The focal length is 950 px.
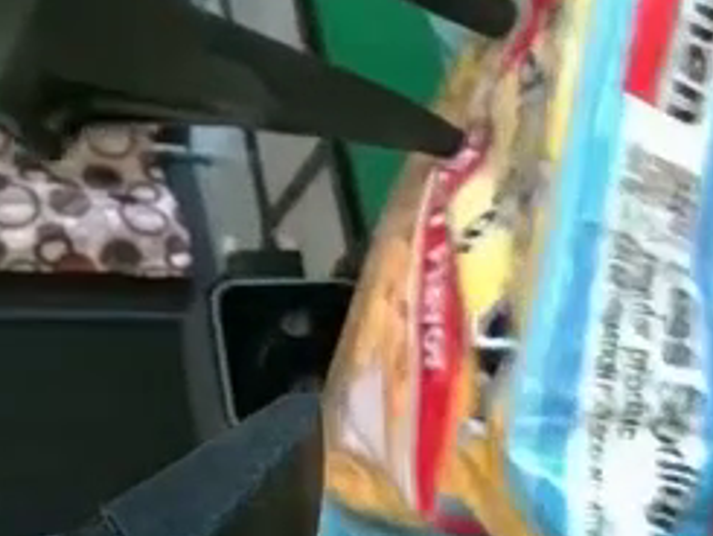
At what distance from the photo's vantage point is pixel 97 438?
2.385 metres

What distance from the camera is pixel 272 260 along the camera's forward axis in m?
0.267

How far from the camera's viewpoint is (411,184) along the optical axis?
17.9 cm

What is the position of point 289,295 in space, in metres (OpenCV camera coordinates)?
(-0.017, 0.007, 0.254)

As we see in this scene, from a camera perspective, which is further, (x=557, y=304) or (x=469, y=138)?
(x=469, y=138)

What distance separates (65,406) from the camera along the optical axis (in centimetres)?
236.3

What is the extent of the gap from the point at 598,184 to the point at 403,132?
0.212 feet

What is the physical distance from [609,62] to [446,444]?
0.188 feet

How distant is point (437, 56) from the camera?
251mm

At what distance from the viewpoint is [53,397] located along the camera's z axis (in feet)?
7.732

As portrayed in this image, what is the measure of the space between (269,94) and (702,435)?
0.094 metres

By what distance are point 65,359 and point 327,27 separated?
7.218ft

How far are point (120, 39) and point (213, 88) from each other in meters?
0.016

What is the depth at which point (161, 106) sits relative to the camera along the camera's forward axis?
160mm

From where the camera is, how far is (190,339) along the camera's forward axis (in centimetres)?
25.7

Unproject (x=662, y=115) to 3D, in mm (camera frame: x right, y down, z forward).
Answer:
(37, -19, 113)

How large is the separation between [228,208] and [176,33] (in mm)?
2615

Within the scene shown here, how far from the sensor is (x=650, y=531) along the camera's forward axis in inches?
4.10

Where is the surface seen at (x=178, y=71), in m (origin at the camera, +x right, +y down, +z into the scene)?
(-0.028, -0.032, 0.159)
